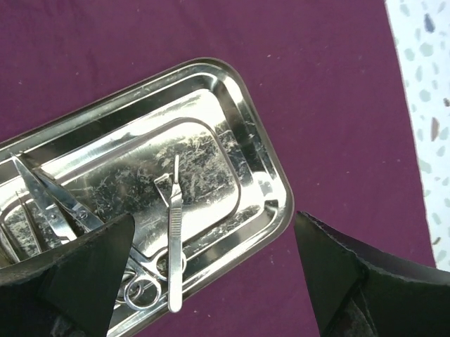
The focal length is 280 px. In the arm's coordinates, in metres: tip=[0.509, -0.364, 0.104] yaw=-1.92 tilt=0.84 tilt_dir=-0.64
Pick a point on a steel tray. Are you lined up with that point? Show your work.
Steel tray: at (271, 182)
Where the gripper would land if it went straight down: (188, 196)
Offset right in the picture ≈ 0.073 m
Offset up in the picture ≈ 0.010 m
Picture right, in the arm's axes = (cos(yaw), sin(yaw)) = (cos(-1.92), sin(-1.92)) = (-0.342, -0.940)
Picture up, in the arm's axes = (-sin(yaw), cos(yaw)) = (0.940, -0.342)
Move = offset right × picture right + offset up × picture up = 0.073 × (-0.342, -0.940) + 0.010 × (0.940, -0.342) = (-0.016, -0.072) m
Target = tip + move = (0.509, -0.364) + (-0.016, -0.072) = (0.493, -0.436) m
Distance to move = √((-0.016)² + (-0.072)²) = 0.074 m
Lined up (within 0.02 m)? 0.074 ≥ 0.02, so no
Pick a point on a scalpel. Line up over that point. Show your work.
Scalpel: at (174, 246)
Where the gripper would land if it went straight down: (188, 196)
Offset right in the picture ≈ -0.012 m
Offset up in the picture ≈ -0.040 m
Picture right, in the arm's axes = (cos(yaw), sin(yaw)) = (cos(-1.92), sin(-1.92)) = (-0.342, -0.940)
Picture up, in the arm's axes = (-sin(yaw), cos(yaw)) = (0.940, -0.342)
Move = offset right × picture right + offset up × picture up = -0.012 × (-0.342, -0.940) + (-0.040) × (0.940, -0.342) = (-0.033, 0.025) m
Target = tip + move = (0.509, -0.364) + (-0.033, 0.025) = (0.476, -0.339) m
Distance to move = √((-0.033)² + 0.025²) = 0.041 m
Lined up to begin with (within 0.02 m)? 0.041 ≥ 0.02, so no
